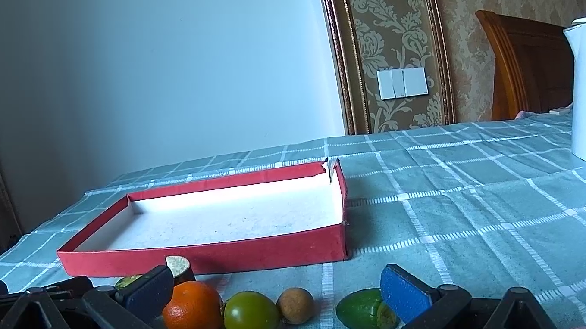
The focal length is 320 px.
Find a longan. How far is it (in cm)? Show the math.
Location: (294, 305)
Edges: (280, 313), (313, 297)
Apparent size = √((313 − 280)² + (313 − 297)²) = 37 px
Actual size ≈ 2.4 cm
Depth = focal length × actual size / apparent size = 320 × 2.4 / 37 = 20.8 cm
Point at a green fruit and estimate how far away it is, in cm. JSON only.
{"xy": [358, 311], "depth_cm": 18.0}
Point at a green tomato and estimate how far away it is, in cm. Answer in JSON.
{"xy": [250, 315], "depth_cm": 18.7}
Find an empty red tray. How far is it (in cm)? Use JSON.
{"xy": [202, 259], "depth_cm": 27.5}
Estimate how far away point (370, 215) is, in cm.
34.0
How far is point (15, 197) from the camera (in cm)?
91.3
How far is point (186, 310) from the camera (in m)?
0.196
